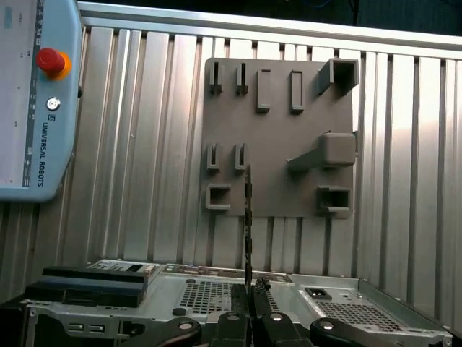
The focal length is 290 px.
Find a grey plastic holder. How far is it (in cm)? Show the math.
Position in the image: (270, 117)
Endpoints: (276, 216), (281, 61)
Size in pixels = sqrt((281 - 276)^2 + (216 - 61)^2) = 155 px
Physical size ≈ 21.5 cm
Depth = focal length * physical size / size in pixels = 290 * 21.5 / 155 = 40.2 cm
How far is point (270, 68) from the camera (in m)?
0.40
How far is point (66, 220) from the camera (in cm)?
38.6
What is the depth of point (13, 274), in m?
0.37
